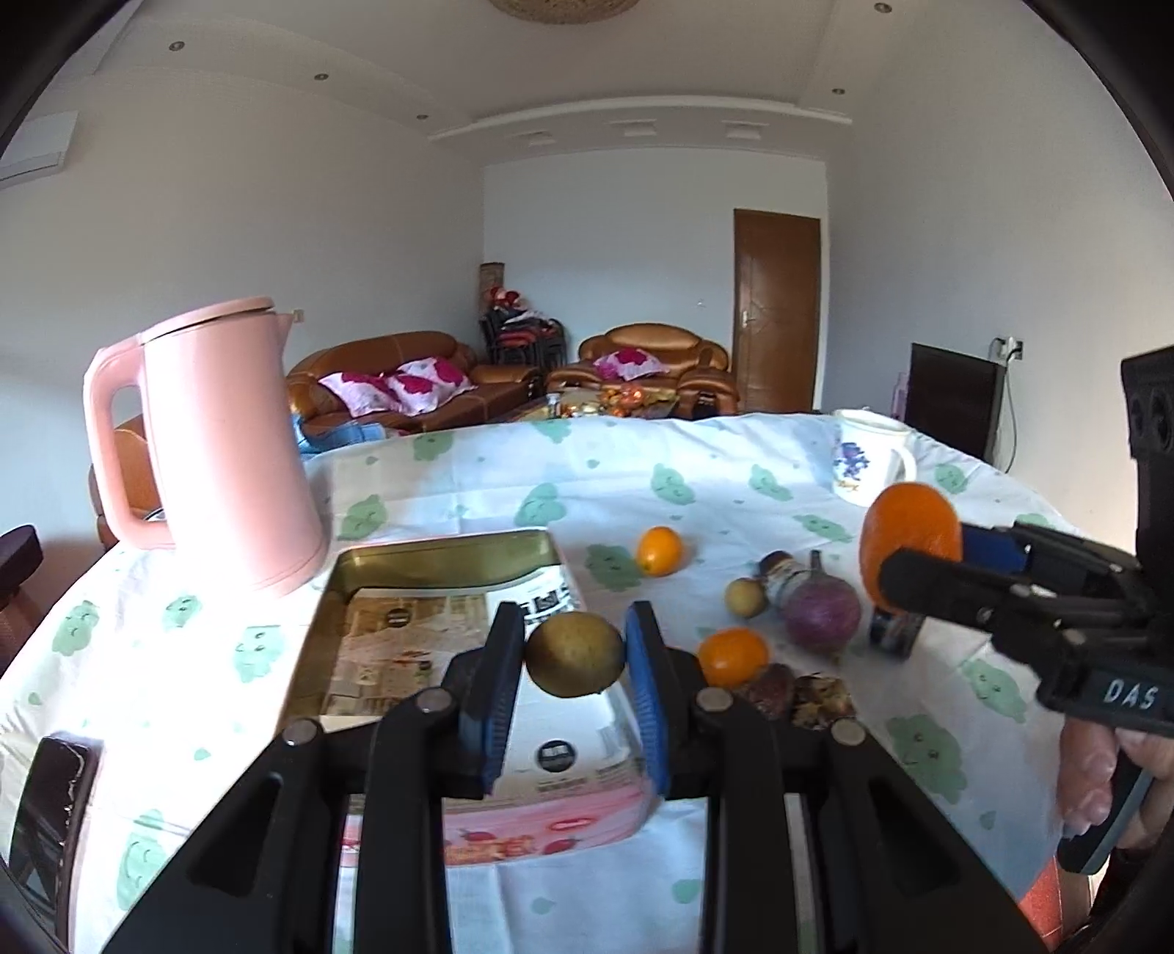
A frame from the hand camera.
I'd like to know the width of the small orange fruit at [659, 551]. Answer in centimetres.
4.0

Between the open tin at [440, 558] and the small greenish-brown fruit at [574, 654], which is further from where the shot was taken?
open tin

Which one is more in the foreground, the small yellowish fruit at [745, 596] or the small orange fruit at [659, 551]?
small yellowish fruit

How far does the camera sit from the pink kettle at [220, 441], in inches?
9.6

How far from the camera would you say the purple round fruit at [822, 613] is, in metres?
0.227

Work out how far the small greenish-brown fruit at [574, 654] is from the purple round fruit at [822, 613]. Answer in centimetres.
18.8

